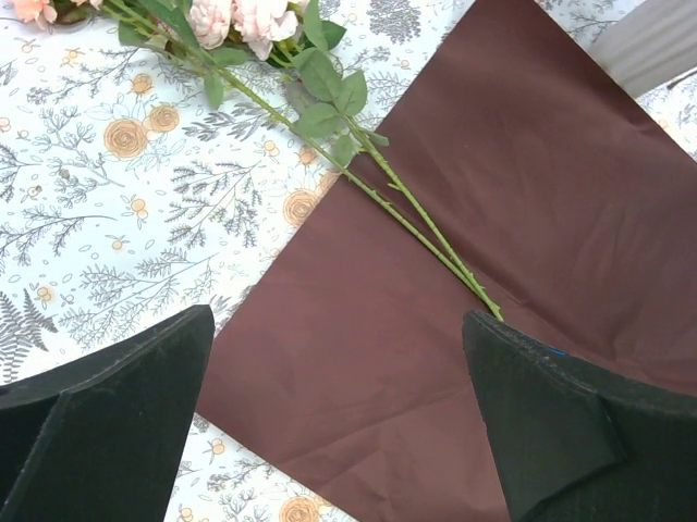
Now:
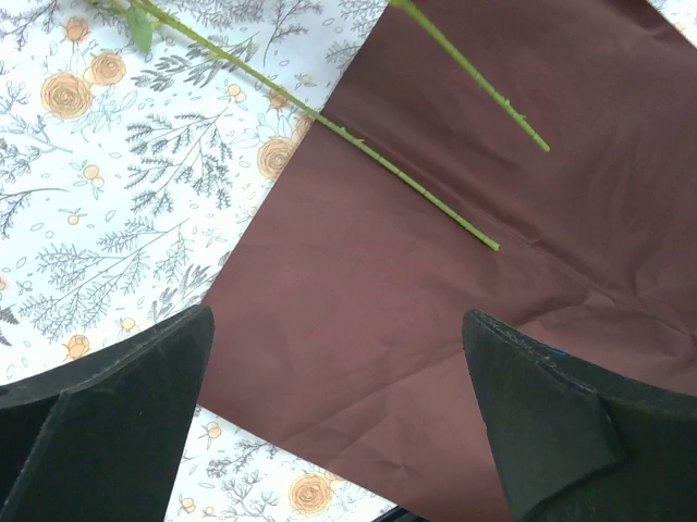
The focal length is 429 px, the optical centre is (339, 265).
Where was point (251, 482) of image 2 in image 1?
[246, 499]
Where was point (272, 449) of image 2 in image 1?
[269, 470]
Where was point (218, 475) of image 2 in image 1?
[217, 489]
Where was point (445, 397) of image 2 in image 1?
[432, 437]
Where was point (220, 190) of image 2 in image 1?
[248, 231]
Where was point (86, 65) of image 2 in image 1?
[146, 114]
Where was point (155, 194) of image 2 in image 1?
[190, 229]
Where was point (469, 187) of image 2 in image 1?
[468, 248]
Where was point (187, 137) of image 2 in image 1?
[225, 182]
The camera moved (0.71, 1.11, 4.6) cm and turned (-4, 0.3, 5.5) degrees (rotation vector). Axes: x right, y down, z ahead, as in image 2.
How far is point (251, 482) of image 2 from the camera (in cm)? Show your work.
Match in image 1: (246, 499)
Lens distortion: small
Corrected for the turn = (246, 499) rotated by (4, -0.3, -5.5) degrees = (268, 469)
Disparity in x = 268 - 251 = 17 px
Pixels from centre = 268 - 339 = -71 px
Depth = (focal length · move right - pixels from centre · move ahead) / disparity = (429 · 0.71 - (-71) · 4.6) / 17 = (304.59 - (-326.6)) / 17 = 631.19 / 17 = 37.1 cm
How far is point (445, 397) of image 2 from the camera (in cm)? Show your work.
Match in image 1: (432, 437)
Lens distortion: small
Corrected for the turn = (432, 437) rotated by (4, -0.3, -5.5) degrees = (442, 394)
Disparity in x = 442 - 445 = -3 px, too small to triangulate
Depth ≈ 40.1 cm
